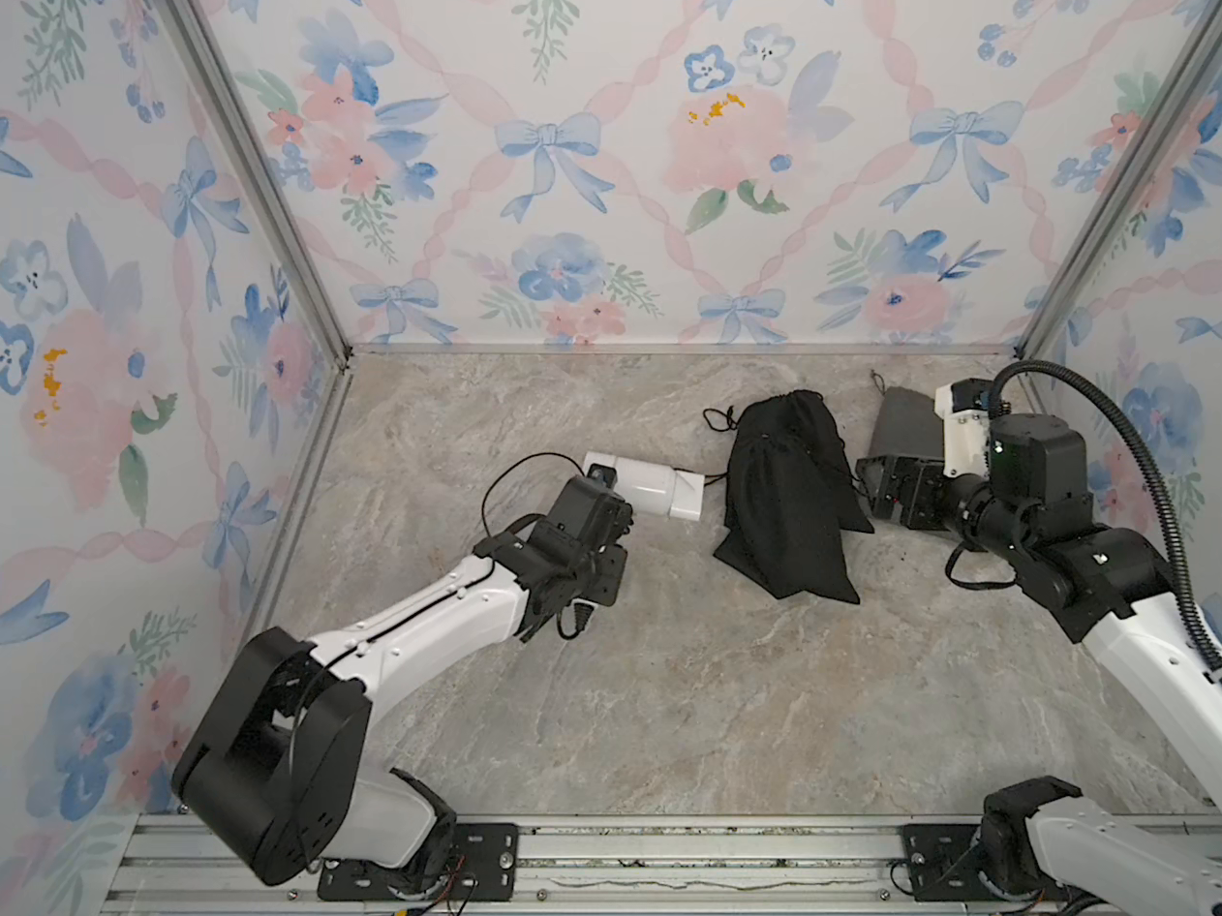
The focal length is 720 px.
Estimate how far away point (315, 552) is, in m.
0.98
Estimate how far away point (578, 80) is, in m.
0.92
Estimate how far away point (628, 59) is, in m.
0.90
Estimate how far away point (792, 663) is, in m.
0.90
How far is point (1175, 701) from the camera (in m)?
0.47
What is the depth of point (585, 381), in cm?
118.8
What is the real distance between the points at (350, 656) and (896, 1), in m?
0.89
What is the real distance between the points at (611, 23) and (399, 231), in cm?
43.3
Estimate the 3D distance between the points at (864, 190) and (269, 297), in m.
0.88
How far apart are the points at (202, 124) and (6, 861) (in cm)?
79.9
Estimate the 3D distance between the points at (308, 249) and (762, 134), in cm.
69.0
